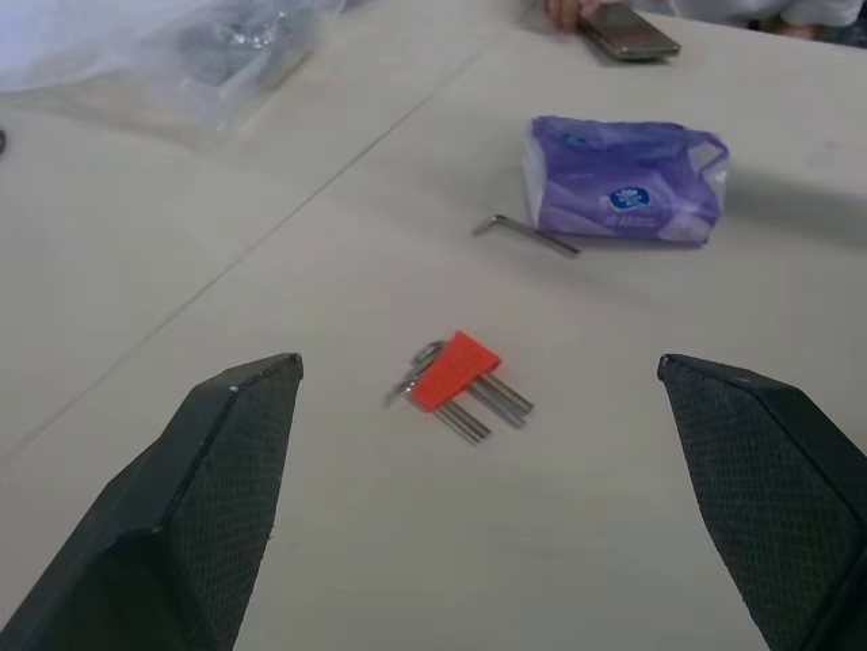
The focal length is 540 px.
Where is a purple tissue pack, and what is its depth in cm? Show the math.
Position in the image: (610, 179)
Edge pixels: (524, 172), (725, 186)
Span in pixels = sqrt((725 - 524)^2 + (186 - 172)^2) = 201 px
Actual span: about 13.3 cm
Depth = focal length * actual span / span in pixels = 540 * 13.3 / 201 = 35.7 cm
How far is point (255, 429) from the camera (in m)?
0.08
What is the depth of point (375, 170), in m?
0.42
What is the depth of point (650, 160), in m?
0.35
